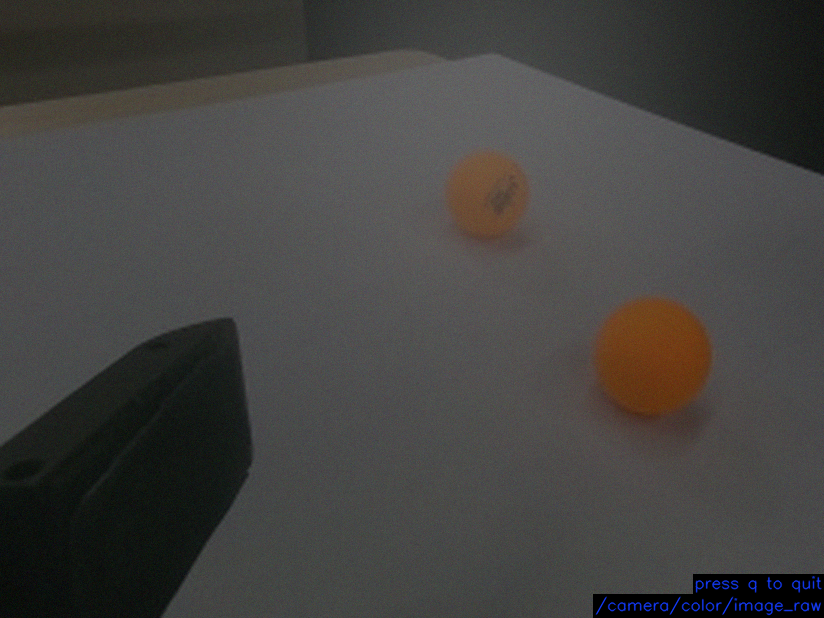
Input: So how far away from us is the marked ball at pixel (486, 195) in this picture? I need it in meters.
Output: 0.296
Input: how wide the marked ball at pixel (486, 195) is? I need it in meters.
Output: 0.038
